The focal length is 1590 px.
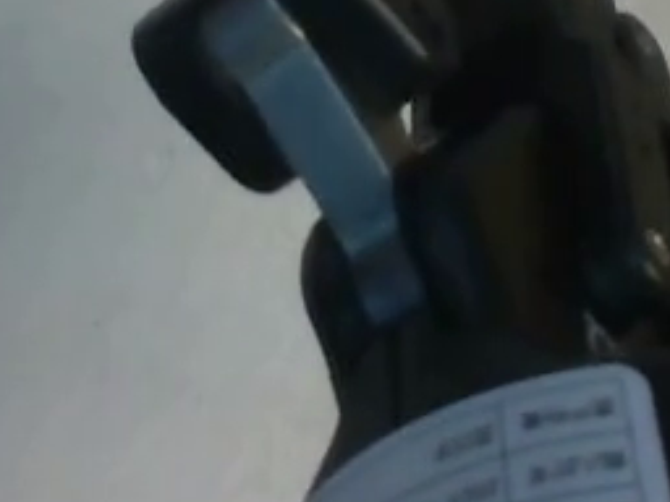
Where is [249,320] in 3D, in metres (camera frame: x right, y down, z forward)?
(-0.023, 0.019, 0.429)

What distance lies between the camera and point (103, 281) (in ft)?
1.35

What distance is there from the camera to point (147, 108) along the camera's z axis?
0.40 meters

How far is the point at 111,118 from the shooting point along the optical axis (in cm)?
39.5

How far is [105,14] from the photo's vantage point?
383mm

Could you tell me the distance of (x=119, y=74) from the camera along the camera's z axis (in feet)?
1.28

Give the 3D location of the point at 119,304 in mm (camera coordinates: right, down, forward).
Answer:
(-57, 14, 417)

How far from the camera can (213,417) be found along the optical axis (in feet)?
1.44

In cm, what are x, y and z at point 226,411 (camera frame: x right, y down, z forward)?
(-3.0, 4.4, 43.9)

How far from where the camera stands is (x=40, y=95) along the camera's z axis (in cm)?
38.8

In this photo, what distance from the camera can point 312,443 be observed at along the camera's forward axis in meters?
0.45

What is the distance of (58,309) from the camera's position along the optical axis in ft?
1.36
